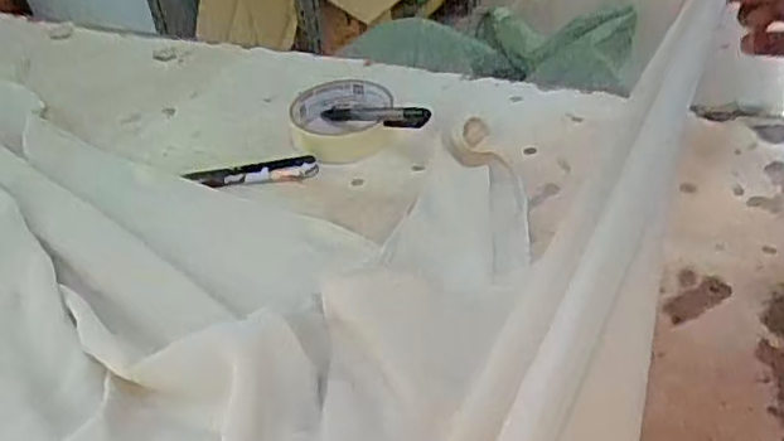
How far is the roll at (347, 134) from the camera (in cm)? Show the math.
Opposite edges: (290, 105), (393, 105)
Real size across the view: about 8.3 cm
Size in pixels = 393 - 290 = 103 px
Focal length: about 730 px
Distance from the camera = focal length * real size / size in pixels = 730 * 8.3 / 103 = 58.8 cm
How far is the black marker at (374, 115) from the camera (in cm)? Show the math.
Opposite edges: (320, 114), (426, 114)
Real size across the view: about 8.0 cm
Size in pixels = 426 - 320 = 106 px
Distance from the camera = focal length * real size / size in pixels = 730 * 8.0 / 106 = 55.1 cm
